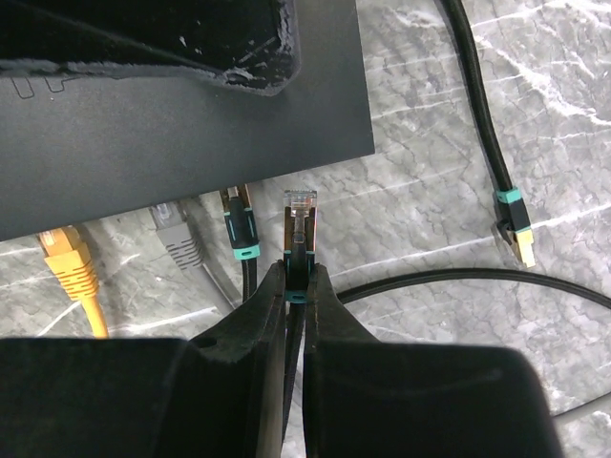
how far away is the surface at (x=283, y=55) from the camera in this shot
3.4 in
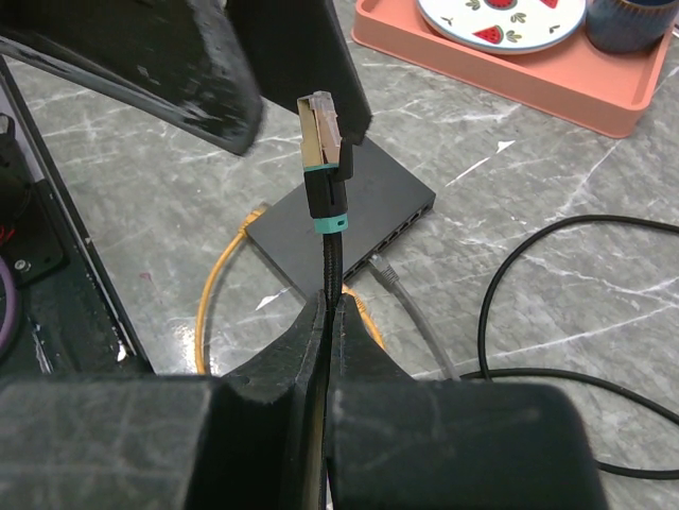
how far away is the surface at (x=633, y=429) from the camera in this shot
13.1 in
